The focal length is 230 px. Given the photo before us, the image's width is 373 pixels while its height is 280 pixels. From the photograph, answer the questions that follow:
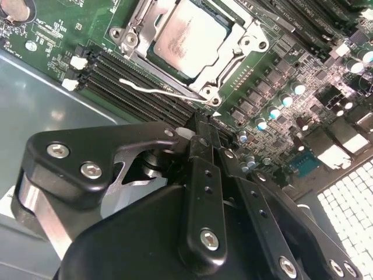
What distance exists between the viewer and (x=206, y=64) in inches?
6.83

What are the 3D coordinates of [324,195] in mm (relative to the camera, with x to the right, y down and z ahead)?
(119, 48, 197)

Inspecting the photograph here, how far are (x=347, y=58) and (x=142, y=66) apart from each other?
0.156m

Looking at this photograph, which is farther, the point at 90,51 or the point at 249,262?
the point at 90,51

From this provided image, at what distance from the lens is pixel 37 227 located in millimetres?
76

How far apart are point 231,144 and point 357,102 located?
10.9cm

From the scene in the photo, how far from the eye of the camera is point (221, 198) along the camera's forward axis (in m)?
0.081

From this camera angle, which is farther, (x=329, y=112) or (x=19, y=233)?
(x=19, y=233)

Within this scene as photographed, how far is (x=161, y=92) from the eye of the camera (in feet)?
0.635

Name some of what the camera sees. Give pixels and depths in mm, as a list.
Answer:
- cpu cover (244, 34): 163 mm

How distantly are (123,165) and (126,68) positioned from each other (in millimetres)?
115

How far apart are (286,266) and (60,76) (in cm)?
20.5

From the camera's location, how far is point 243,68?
0.181 m

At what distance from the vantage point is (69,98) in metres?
0.194

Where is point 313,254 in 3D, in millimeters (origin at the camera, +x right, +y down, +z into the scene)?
(46, 41, 82)

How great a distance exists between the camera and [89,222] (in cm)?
6.6

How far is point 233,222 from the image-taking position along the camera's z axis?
8.2 cm

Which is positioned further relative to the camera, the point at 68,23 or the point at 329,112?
the point at 329,112
